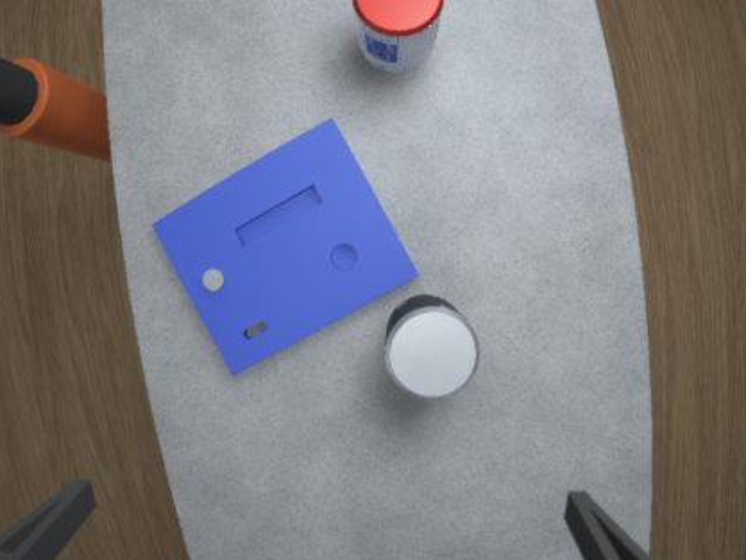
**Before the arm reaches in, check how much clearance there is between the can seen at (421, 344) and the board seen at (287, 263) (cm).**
Roughly 1.4 centimetres

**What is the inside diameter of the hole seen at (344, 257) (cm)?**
Roughly 2.5 centimetres

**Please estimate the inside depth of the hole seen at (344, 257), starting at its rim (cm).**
Roughly 1.0 centimetres

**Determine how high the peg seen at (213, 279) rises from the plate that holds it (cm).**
Roughly 0.7 centimetres

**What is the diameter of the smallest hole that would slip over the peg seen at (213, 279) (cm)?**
Roughly 2.0 centimetres

